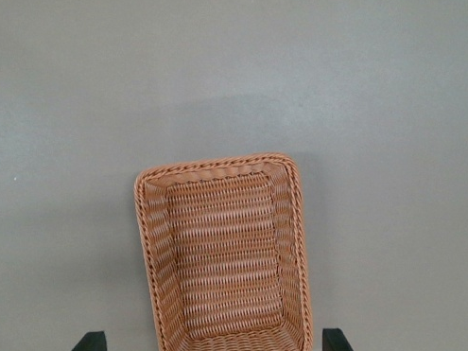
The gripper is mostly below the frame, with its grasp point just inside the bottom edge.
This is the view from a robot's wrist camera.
Q1. whats the distance gripper tips -> the basket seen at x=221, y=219
A1. approx 439 mm

